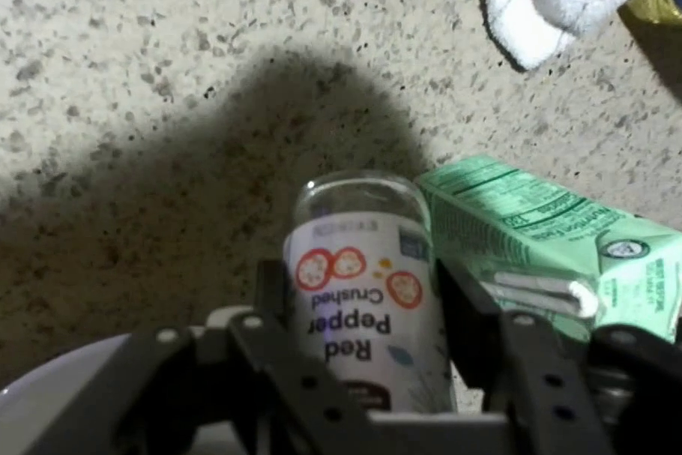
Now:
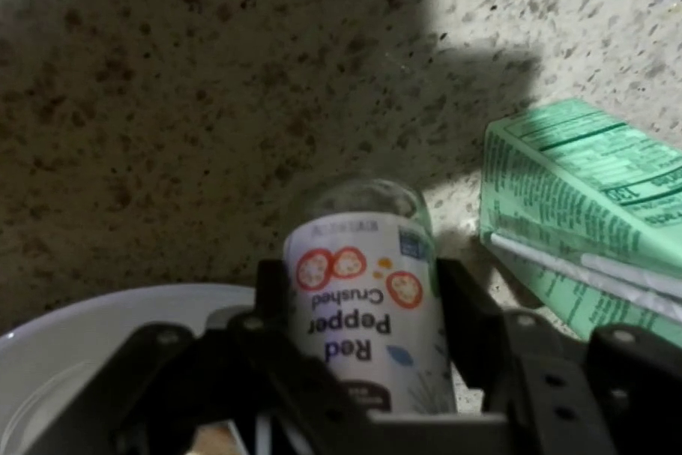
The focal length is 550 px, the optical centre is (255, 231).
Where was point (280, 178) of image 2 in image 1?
[245, 233]
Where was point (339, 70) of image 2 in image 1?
[286, 142]
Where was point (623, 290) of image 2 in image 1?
[528, 296]
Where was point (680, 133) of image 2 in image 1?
[574, 178]
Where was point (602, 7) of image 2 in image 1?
[488, 83]
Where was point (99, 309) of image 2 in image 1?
[95, 354]
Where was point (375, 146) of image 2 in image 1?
hidden
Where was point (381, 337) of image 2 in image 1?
moved
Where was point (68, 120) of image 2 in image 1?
[67, 192]
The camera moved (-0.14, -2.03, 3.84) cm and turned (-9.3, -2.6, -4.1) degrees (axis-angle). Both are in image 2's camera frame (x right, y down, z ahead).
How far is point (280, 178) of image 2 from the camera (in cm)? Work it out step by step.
In image 1: (245, 233)
Lens distortion: small
Without the rotation = (245, 233) rotated by (9.3, 2.6, 4.1) degrees = (273, 143)
Parallax in y = 143 - 178 = -35 px
Pixels from centre = 143 - 231 = -88 px
Depth = (focal length * move down - pixels from centre * move ahead) / parallax = (550 * (-2.03) - (-88) * 3.84) / (-35) = (-1116.5 - (-337.92)) / (-35) = -778.58 / (-35) = 22.2 cm
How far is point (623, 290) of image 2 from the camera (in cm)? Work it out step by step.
In image 1: (528, 296)
Lens distortion: small
Without the rotation = (528, 296) rotated by (9.3, 2.6, 4.1) degrees = (555, 227)
Parallax in x = 555 - 623 = -68 px
Pixels from centre = 555 - 255 = 300 px
Depth = (focal length * move right - pixels from centre * move ahead) / parallax = (550 * (-0.14) - 300 * 3.84) / (-68) = (-77 - 1152) / (-68) = -1229 / (-68) = 18.1 cm
